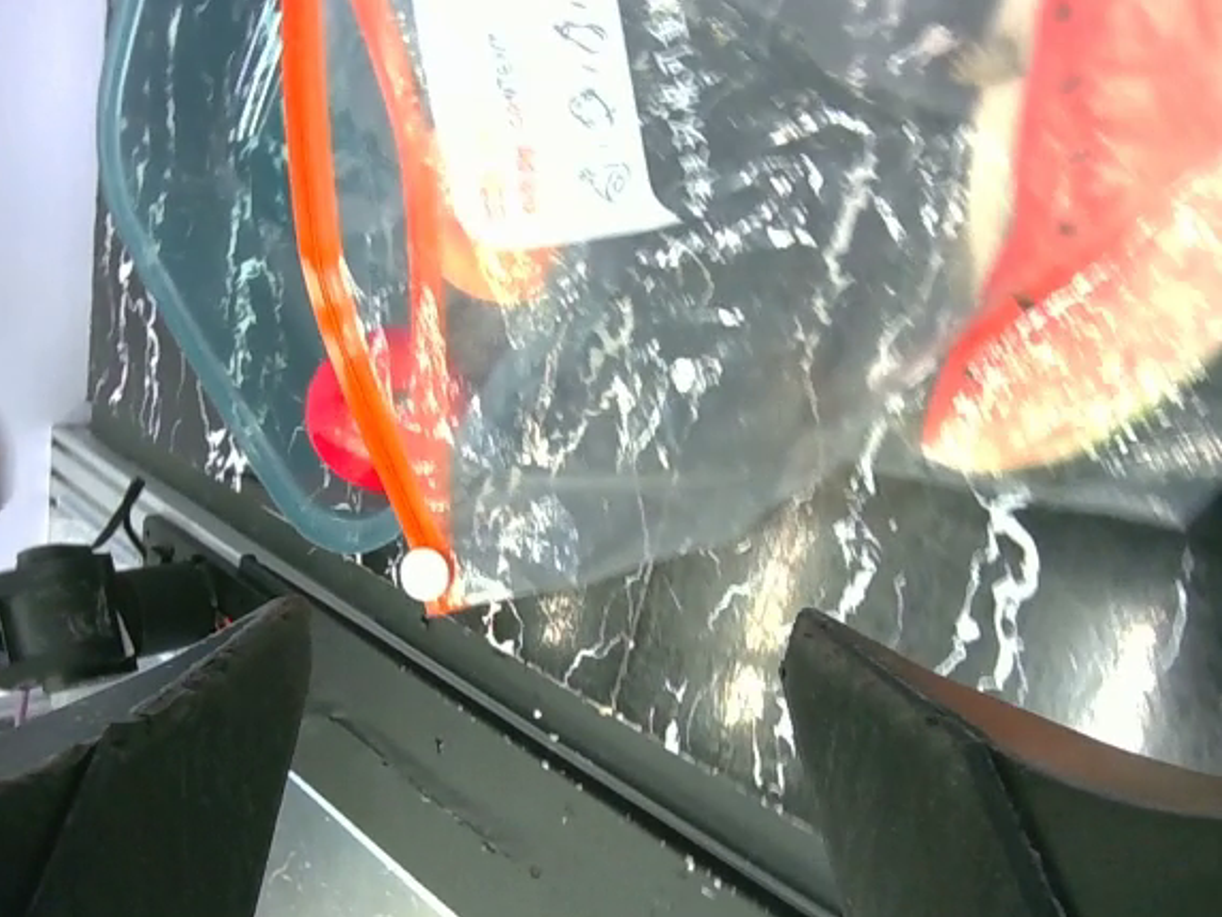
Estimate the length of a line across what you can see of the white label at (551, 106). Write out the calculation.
Actual size: about 5.1 cm
Edges: (437, 129), (631, 91)
Size in the image = sqrt((631 - 437)^2 + (129 - 91)^2) = 198 px
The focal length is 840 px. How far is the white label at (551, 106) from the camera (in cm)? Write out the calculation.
Depth = focal length * actual size / size in the image = 840 * 5.1 / 198 = 21.6 cm
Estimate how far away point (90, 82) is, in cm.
69.4
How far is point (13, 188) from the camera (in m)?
0.69
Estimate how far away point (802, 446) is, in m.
0.32
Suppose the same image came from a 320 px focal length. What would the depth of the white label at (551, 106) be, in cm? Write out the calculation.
Depth = focal length * actual size / size in the image = 320 * 5.1 / 198 = 8.2 cm
